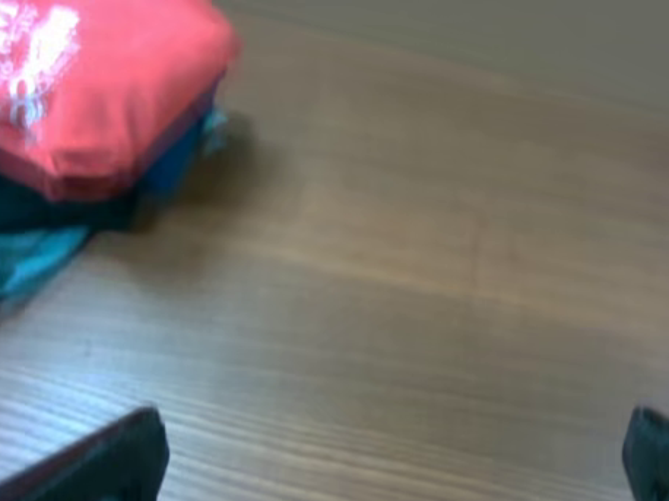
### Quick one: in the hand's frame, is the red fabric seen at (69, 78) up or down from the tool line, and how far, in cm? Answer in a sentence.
Go 4.8cm up.

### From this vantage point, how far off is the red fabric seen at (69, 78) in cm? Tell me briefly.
Roughly 29.2cm from the viewpoint.

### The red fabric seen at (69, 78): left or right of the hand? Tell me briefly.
Left, that's it.

